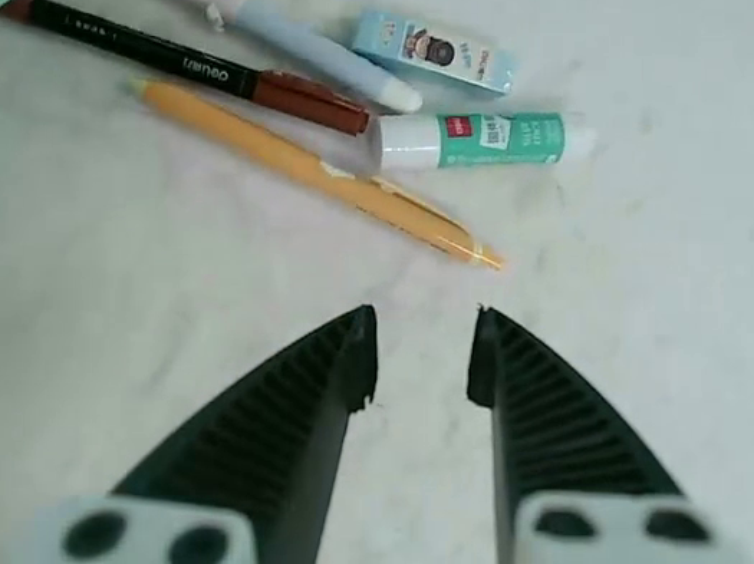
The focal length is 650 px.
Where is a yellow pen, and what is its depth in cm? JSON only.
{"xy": [316, 170], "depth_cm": 24.1}
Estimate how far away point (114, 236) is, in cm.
22.8
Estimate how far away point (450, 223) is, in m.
0.259
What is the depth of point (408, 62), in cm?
25.2
